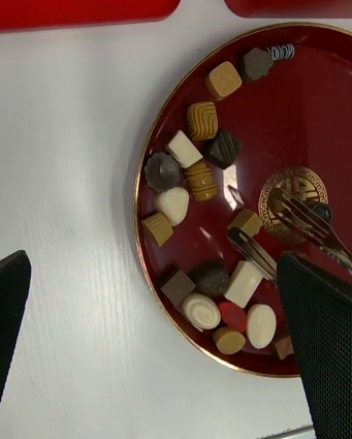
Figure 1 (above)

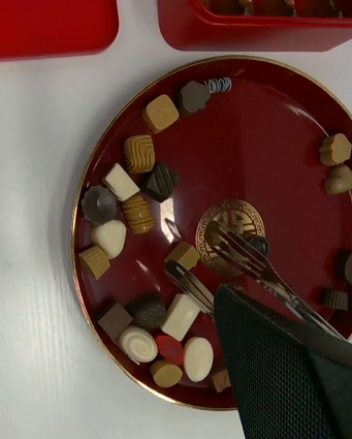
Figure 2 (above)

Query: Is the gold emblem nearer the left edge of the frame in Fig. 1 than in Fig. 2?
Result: No
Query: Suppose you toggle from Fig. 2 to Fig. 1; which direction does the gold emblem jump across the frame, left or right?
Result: Right
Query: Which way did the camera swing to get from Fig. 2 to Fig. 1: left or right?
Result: Left
